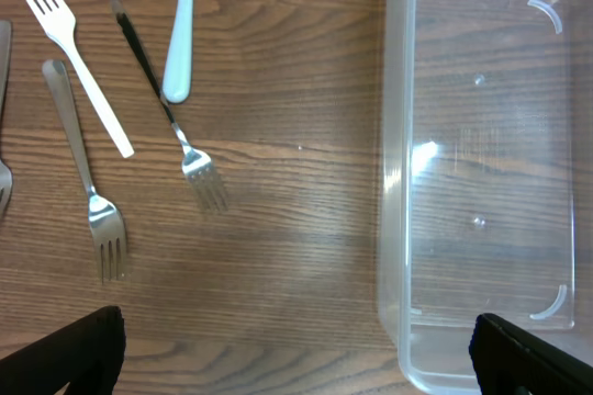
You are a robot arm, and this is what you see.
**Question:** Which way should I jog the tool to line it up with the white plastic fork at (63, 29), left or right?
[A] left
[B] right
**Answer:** [A]

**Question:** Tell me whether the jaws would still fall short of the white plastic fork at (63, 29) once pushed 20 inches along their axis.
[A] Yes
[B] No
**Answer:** [B]

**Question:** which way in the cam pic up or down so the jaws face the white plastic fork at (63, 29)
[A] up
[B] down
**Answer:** [A]

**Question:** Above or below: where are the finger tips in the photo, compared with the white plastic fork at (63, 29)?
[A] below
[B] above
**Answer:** [A]

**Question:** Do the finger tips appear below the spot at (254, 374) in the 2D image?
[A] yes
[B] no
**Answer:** [B]

